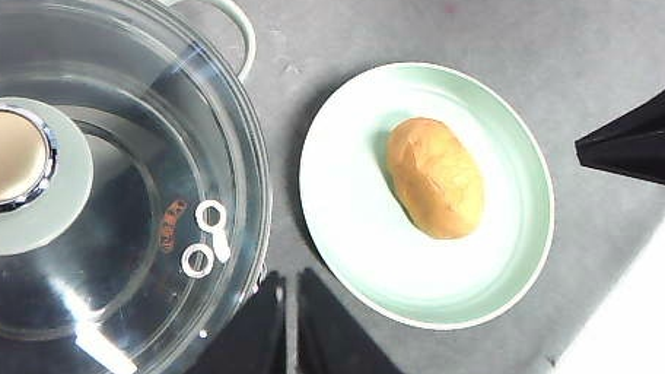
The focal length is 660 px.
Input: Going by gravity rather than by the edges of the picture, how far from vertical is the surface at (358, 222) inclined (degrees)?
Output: roughly 90°
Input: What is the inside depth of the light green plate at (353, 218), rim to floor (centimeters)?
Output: roughly 1.7 cm
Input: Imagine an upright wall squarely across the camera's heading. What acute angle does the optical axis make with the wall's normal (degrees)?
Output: roughly 69°
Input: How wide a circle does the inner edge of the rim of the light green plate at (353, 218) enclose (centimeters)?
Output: roughly 19.6 cm
